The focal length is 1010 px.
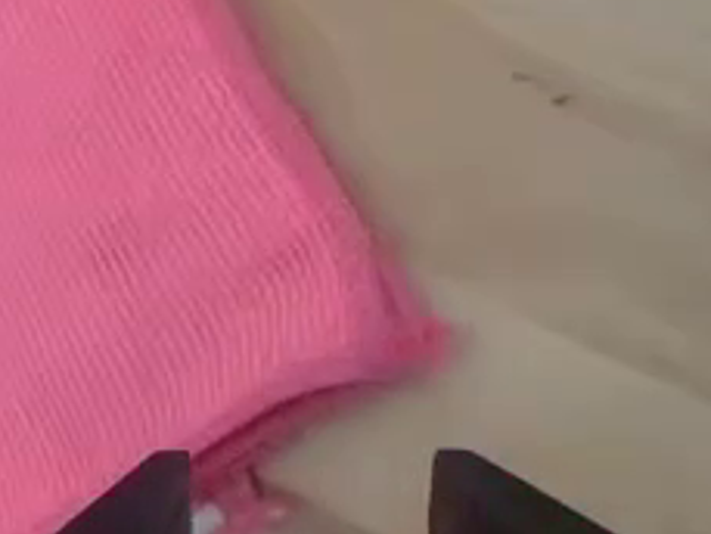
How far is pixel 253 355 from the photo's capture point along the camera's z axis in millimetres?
170

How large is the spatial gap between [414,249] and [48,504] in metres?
0.080

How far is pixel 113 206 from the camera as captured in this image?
0.592 feet

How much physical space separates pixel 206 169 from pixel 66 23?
4.1 centimetres

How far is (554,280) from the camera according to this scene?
0.169 m

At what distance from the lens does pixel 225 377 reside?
6.73 inches

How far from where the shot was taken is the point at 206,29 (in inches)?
7.15

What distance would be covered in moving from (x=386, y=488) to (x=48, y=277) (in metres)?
0.072

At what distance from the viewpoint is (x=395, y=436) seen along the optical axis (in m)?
0.173

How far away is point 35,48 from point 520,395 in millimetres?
109

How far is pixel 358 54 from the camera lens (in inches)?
7.19

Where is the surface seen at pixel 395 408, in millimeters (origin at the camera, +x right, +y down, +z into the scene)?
(6, 24, 173)

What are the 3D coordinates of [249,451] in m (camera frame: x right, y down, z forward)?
(-0.019, 0.033, 0.178)

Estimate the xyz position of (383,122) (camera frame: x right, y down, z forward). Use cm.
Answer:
(0.4, -2.5, 18.0)

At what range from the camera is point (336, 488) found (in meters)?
0.175

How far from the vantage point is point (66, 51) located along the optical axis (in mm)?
186

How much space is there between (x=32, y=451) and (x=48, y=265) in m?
0.034

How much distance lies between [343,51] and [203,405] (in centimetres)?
6.8
